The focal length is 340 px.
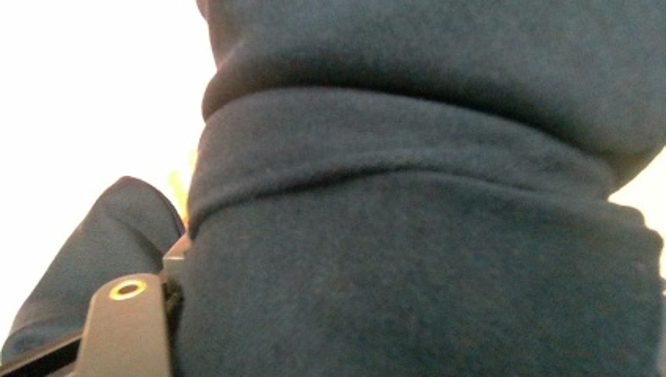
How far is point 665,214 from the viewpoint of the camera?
0.326m
